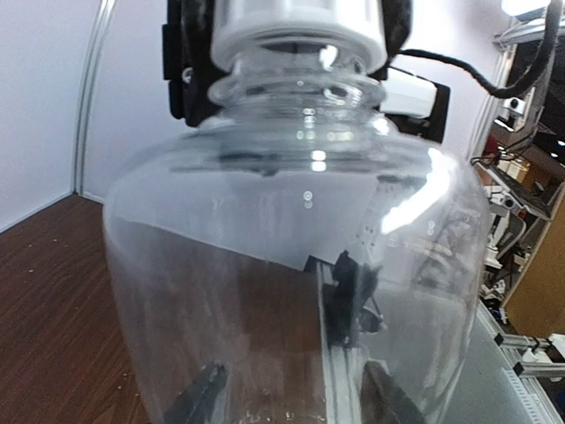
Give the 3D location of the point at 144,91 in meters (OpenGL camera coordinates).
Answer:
(-0.367, 0.325, -0.639)

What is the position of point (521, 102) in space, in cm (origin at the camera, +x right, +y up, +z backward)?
(57.7, 29.6, -54.6)

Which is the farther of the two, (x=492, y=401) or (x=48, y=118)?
(x=48, y=118)

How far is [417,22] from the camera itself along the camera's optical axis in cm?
54.8

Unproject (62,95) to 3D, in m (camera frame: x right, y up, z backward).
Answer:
(-0.566, 0.310, -0.543)

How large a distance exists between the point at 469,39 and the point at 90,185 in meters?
1.100

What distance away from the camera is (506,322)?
2.195m

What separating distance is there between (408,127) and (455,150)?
34.2cm

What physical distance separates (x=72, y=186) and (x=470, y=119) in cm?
110.1

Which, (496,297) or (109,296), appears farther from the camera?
(496,297)

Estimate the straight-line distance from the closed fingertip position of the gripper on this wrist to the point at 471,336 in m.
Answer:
0.729

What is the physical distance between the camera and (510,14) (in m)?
0.419

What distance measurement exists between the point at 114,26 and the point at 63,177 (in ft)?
1.405

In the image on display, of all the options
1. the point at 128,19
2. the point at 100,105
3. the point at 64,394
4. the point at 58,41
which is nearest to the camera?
the point at 64,394

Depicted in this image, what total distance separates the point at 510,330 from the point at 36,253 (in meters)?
3.167

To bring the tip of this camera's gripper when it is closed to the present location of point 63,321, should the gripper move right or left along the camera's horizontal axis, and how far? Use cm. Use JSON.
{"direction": "left", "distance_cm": 34.1}

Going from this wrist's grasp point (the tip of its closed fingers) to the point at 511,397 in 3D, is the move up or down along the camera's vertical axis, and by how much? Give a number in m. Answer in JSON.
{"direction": "down", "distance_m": 0.317}

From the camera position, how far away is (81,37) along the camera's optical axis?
0.521 metres

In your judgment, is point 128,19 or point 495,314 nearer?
point 128,19

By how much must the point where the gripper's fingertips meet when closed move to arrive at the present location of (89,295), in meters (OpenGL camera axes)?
(-0.334, -0.071, -0.314)

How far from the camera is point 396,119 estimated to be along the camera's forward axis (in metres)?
0.417

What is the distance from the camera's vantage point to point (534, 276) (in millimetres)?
2097

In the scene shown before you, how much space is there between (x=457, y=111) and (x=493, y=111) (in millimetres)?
104

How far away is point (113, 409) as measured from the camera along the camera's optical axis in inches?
10.29

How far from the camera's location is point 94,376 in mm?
289

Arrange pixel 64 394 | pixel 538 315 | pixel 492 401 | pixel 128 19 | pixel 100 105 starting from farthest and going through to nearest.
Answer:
pixel 538 315, pixel 100 105, pixel 128 19, pixel 492 401, pixel 64 394

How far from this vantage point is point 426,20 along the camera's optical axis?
1.787 ft
